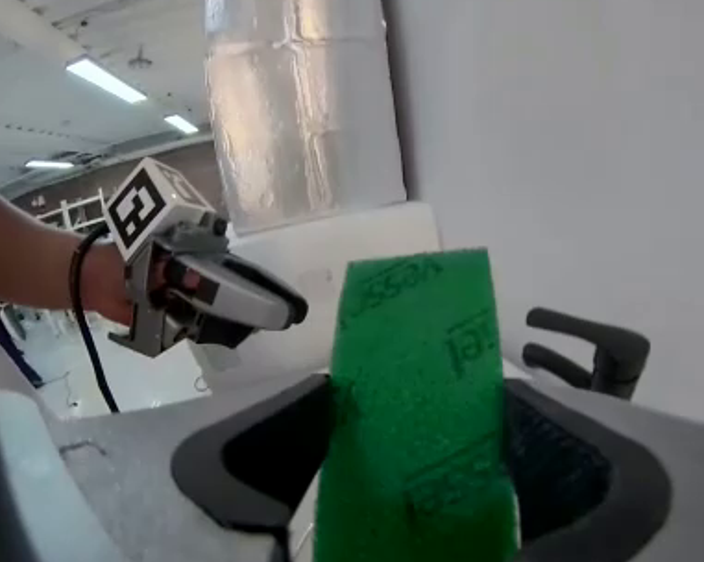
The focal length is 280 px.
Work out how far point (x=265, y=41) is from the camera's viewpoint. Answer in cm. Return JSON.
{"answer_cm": 43.1}
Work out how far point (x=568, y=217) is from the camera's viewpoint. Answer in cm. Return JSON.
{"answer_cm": 25.9}
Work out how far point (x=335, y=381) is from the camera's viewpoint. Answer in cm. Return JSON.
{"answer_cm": 10.6}
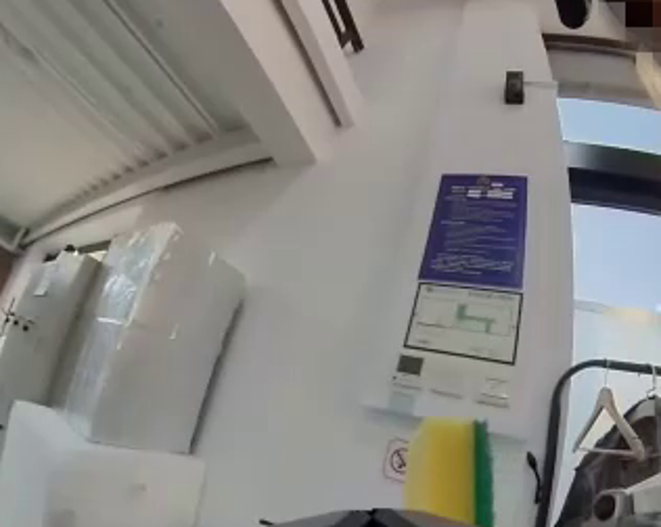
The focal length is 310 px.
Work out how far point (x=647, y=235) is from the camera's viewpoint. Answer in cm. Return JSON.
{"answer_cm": 106.0}
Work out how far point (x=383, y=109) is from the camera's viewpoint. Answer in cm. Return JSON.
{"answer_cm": 166.9}
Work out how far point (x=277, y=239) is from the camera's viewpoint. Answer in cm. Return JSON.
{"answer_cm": 139.7}
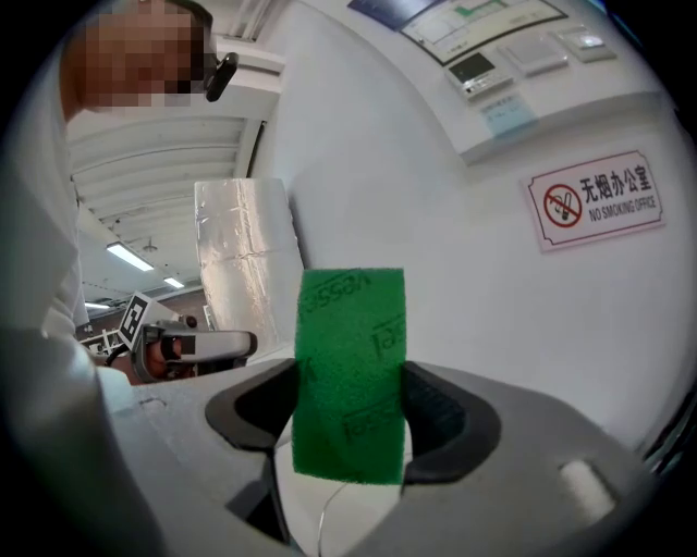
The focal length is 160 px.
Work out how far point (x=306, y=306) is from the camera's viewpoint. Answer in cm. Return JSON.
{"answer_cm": 10.0}
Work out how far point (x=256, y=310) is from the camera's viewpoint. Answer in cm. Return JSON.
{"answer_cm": 52.0}
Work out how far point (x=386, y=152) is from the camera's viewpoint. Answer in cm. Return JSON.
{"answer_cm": 33.3}
